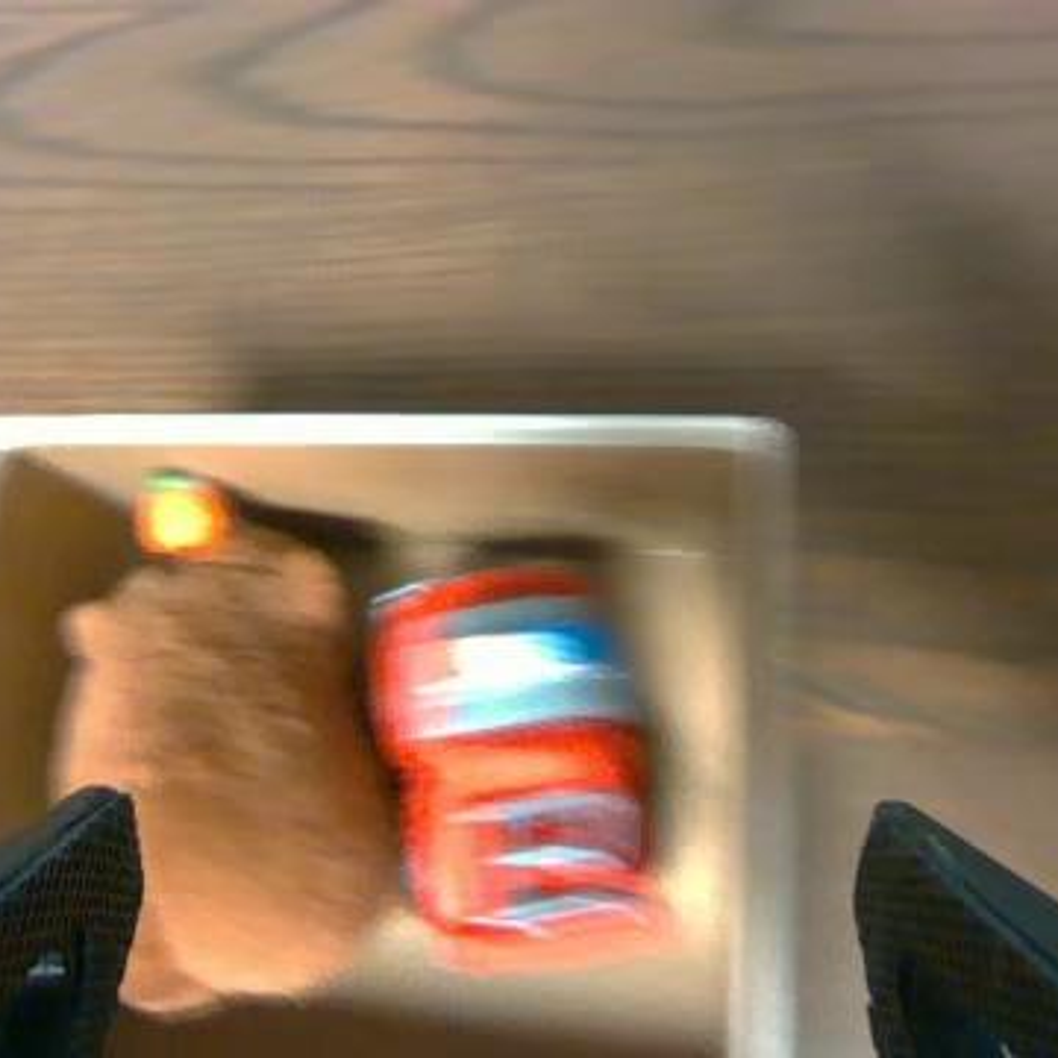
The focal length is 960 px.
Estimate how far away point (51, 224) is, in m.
0.37
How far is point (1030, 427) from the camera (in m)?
0.28
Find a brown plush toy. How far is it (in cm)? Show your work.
Pixel: (210, 709)
Edges: (171, 567), (266, 994)
Span in the image = √((266 - 171)² + (994 - 567)²) = 437 px
Actual span ≈ 10.1 cm
Depth = focal length · actual span / span in the image = 960 · 10.1 / 437 = 22.2 cm
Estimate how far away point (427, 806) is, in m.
0.22
